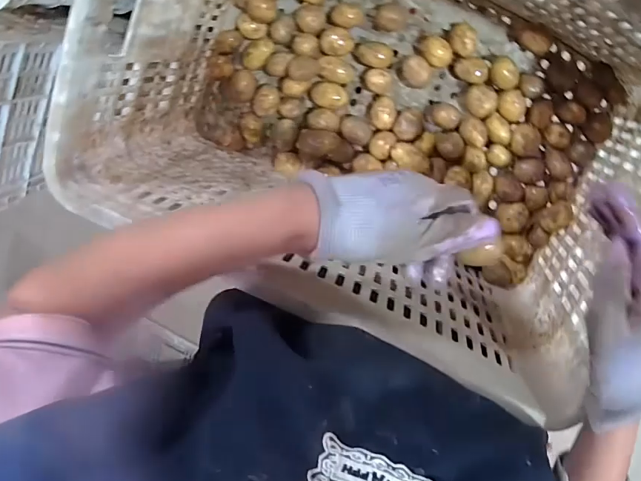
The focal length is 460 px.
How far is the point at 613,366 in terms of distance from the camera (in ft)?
0.82

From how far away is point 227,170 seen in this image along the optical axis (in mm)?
538

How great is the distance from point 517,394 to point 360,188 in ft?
0.72

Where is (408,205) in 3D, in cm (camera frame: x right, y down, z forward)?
(5.4, -2.3, 28.1)

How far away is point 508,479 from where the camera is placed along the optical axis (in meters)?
0.22

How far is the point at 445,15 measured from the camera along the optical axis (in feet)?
1.63

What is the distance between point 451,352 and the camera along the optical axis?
0.36m

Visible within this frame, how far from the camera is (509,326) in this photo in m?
0.46

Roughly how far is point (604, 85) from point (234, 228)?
462 mm

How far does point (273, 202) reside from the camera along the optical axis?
0.28 m

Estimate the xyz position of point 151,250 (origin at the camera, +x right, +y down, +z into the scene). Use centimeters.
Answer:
(-10.8, 0.4, 27.8)

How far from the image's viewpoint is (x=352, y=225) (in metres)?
0.27

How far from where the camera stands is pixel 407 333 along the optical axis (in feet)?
1.17

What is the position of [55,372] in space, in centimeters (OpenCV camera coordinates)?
(-14.3, 6.8, 20.9)

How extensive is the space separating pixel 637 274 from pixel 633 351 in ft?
0.17
